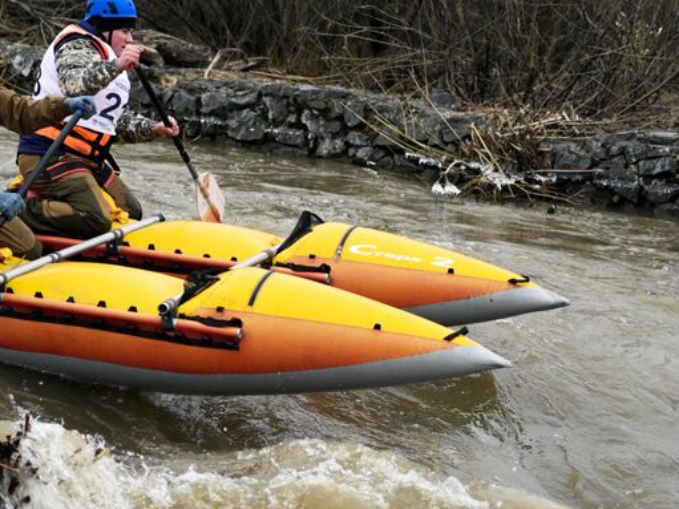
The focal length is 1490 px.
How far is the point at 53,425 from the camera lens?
5690 millimetres

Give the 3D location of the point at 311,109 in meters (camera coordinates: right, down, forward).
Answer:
(-0.26, -1.35, 14.04)

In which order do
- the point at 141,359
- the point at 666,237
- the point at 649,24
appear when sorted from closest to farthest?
the point at 141,359
the point at 666,237
the point at 649,24

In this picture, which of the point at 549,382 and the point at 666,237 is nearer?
the point at 549,382

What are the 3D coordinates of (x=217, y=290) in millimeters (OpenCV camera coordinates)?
(-553, 164, 6741)

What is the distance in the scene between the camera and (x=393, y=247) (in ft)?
26.3

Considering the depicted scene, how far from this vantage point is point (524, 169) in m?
12.9

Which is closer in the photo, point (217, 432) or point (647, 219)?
point (217, 432)

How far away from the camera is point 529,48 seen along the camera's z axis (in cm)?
1398

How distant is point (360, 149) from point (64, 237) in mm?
6075

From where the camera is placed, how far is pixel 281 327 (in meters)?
6.56

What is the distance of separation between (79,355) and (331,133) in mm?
7418

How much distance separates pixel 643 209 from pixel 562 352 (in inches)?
193

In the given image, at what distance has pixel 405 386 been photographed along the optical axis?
24.1 feet

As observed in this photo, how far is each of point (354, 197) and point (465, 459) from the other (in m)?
5.66

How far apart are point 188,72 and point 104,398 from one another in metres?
8.55

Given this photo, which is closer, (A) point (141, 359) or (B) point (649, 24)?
(A) point (141, 359)

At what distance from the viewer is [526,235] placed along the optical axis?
441 inches

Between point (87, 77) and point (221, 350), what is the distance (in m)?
1.95

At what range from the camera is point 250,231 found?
8042mm

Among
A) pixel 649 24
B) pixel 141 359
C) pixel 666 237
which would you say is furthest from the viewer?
pixel 649 24

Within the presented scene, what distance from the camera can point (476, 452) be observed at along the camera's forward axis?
22.3ft

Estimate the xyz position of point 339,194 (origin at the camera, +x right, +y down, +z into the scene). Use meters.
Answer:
(0.00, -0.49, 12.24)
